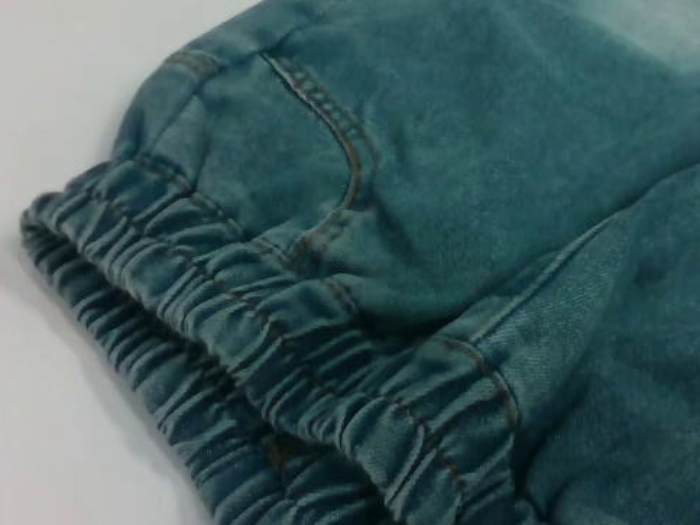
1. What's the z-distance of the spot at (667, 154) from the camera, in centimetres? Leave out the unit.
32.9
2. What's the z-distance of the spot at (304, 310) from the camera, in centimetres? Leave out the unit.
25.7
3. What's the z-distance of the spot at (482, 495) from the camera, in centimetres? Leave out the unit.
22.9
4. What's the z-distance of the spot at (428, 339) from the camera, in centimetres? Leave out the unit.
25.8
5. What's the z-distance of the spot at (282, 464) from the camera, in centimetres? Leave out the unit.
23.9
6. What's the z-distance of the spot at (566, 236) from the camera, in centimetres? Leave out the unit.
29.5
